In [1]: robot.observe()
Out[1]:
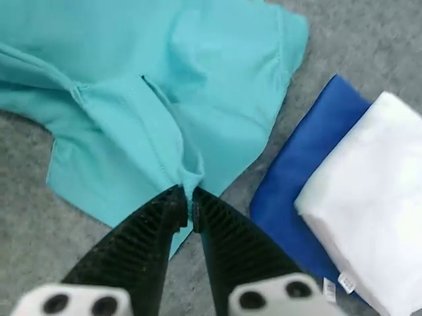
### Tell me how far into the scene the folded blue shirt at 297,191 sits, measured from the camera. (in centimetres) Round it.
Approx. 24cm

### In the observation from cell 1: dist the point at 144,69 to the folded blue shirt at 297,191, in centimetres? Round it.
Approx. 15cm

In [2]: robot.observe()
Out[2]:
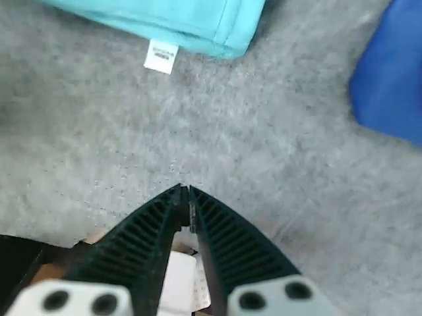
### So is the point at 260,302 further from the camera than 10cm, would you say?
No

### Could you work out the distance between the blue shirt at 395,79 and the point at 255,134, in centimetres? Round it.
Approx. 8cm

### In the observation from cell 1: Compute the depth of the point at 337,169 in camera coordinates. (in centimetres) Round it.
Approx. 23cm

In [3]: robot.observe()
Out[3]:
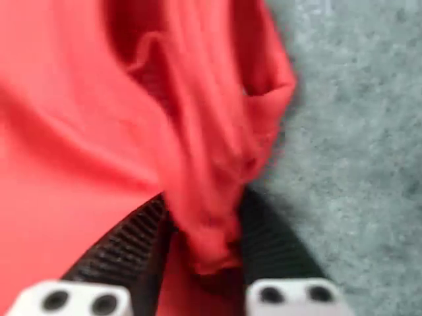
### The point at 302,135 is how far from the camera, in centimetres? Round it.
Approx. 10cm

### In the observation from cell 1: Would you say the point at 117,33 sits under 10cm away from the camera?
No

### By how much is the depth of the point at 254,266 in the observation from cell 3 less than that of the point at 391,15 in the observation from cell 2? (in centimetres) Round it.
6cm

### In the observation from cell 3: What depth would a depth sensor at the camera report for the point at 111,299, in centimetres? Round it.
Approx. 7cm

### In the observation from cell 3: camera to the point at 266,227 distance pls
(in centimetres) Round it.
Approx. 10cm

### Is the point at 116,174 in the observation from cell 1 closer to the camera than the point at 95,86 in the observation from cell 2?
No

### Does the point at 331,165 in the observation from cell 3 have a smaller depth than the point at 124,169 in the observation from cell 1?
Yes

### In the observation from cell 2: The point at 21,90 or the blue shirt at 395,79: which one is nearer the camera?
The blue shirt at 395,79

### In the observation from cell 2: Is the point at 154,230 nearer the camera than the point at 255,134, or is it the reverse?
The point at 154,230

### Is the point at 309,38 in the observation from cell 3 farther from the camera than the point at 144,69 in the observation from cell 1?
No

